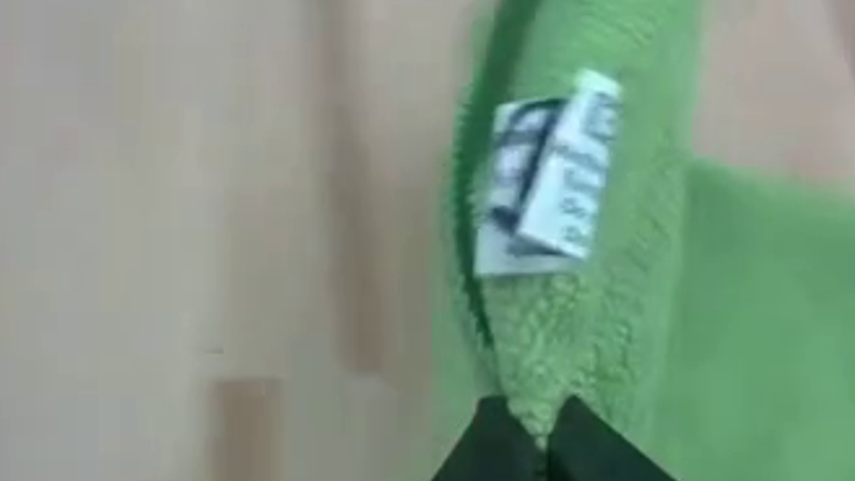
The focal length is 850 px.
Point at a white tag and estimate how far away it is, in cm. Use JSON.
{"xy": [567, 188], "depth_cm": 11.7}
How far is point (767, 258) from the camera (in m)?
0.256
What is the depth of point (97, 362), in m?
0.215
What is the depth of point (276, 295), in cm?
22.9
